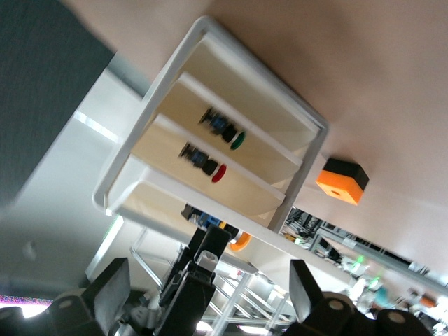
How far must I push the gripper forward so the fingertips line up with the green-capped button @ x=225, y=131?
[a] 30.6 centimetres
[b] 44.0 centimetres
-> a
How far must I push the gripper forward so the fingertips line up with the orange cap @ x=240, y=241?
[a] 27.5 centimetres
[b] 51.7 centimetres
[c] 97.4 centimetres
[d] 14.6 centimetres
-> d
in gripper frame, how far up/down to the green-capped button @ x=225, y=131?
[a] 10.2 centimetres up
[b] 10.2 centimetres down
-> a
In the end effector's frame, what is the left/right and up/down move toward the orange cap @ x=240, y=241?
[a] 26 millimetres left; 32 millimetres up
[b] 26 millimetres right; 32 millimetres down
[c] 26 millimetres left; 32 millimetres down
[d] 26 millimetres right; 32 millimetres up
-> b
